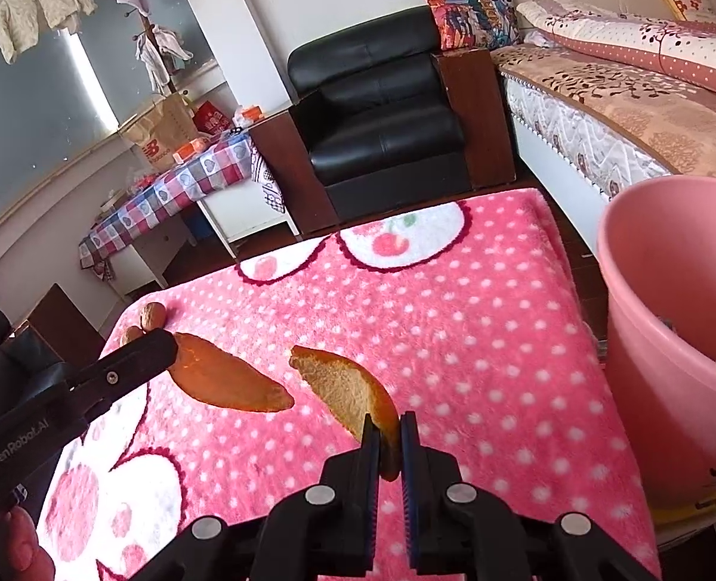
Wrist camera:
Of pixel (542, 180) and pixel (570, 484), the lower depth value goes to pixel (570, 484).
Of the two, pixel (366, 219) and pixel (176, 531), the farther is pixel (366, 219).
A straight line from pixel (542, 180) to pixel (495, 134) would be 10.8 inches long.
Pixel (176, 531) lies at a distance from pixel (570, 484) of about 9.2 inches.
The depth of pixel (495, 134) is 46.2 inches.
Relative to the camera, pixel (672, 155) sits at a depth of 12.4 inches.
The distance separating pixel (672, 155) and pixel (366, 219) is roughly 47.4 inches.
